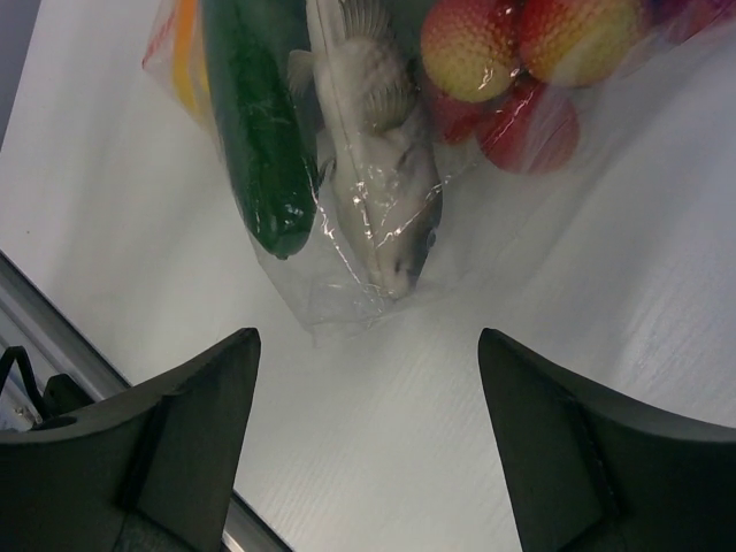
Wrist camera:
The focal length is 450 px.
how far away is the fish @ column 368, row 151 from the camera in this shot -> Approximately 0.16 m.
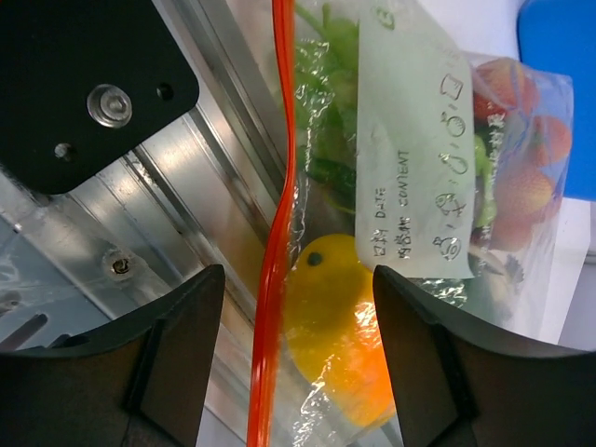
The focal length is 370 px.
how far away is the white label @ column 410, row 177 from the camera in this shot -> Approximately 0.15 m.
